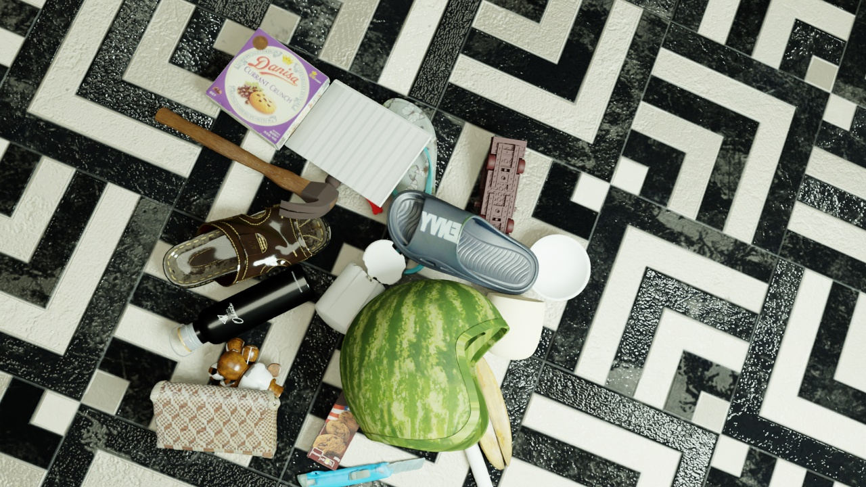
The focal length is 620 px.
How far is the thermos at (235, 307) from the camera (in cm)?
97.9
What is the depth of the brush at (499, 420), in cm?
101.1
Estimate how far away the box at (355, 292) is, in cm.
99.0
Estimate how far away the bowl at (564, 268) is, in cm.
104.9
